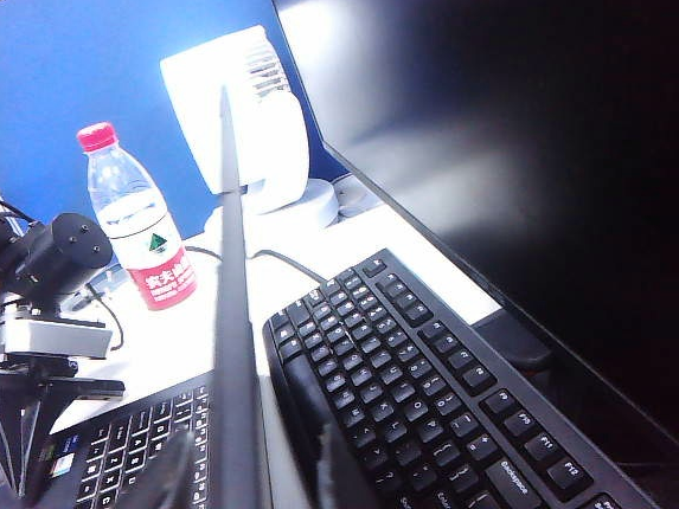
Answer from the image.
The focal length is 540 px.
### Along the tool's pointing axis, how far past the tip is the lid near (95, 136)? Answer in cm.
38.6 centimeters.

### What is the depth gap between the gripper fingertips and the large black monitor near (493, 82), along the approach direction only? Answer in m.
0.116 meters.

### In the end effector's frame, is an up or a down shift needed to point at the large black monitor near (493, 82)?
Up.

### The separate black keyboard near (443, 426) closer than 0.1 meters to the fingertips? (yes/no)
No.

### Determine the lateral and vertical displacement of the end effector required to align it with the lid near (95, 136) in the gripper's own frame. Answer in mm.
Left 188 millimeters, down 105 millimeters.

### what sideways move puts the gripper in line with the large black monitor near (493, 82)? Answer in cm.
Right 6.8 centimeters.

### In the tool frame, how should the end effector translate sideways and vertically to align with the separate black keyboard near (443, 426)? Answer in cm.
Right 8.7 centimeters, down 18.8 centimeters.

